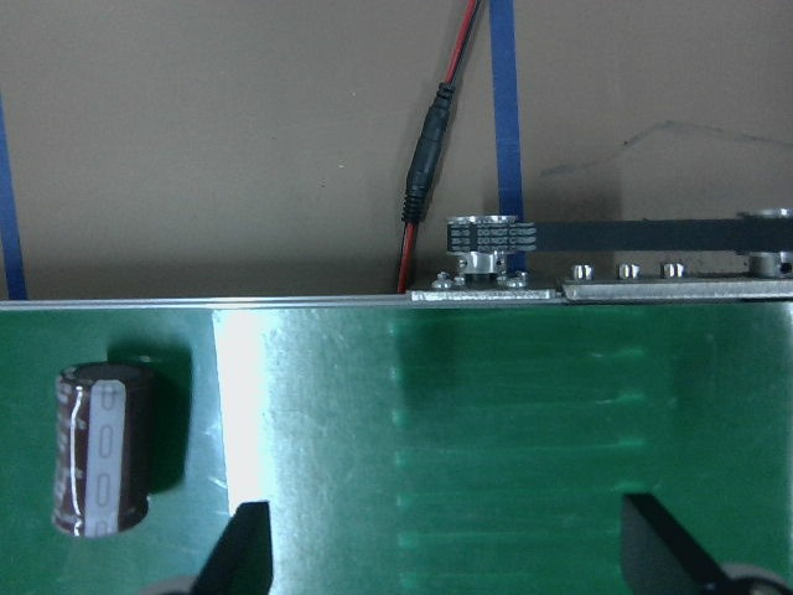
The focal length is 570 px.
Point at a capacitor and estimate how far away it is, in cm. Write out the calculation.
Location: (103, 397)
Opposite edges: (100, 536), (105, 364)
Size in the image = √((105 - 100)² + (536 - 364)²) = 172 px
Physical size ≈ 6.0 cm
Depth = focal length × physical size / size in the image = 570 × 6.0 / 172 = 19.9 cm
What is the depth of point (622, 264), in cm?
19.0
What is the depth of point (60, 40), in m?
0.266
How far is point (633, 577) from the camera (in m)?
0.138
